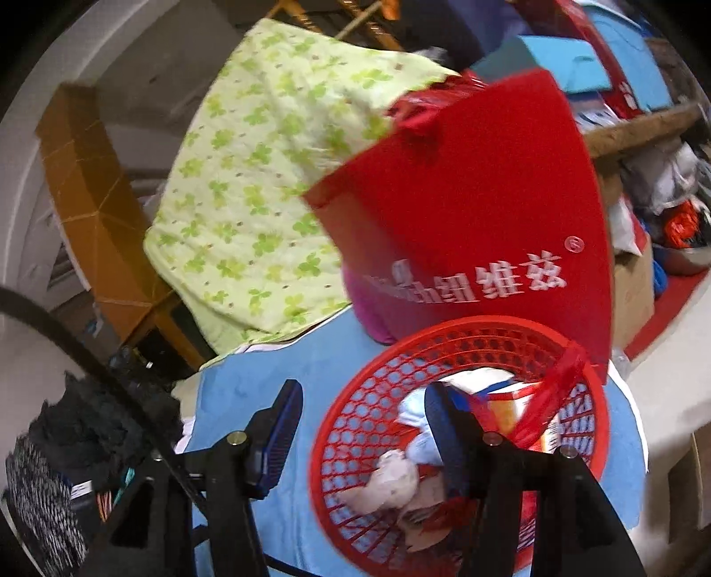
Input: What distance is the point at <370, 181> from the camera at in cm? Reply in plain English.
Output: Estimated at 20.7 centimetres.
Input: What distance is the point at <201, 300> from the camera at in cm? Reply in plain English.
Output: Estimated at 105.9 centimetres.
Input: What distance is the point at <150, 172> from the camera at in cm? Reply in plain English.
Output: Estimated at 260.7 centimetres.
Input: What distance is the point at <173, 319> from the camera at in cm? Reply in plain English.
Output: Estimated at 109.3 centimetres.
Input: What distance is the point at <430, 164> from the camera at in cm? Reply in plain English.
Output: Estimated at 17.4 centimetres.
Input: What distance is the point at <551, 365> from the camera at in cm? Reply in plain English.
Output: Estimated at 18.9 centimetres.
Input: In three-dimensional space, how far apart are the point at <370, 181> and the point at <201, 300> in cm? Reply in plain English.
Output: I get 110.9 centimetres.
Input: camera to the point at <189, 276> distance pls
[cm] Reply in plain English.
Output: Approximately 107.3 centimetres.
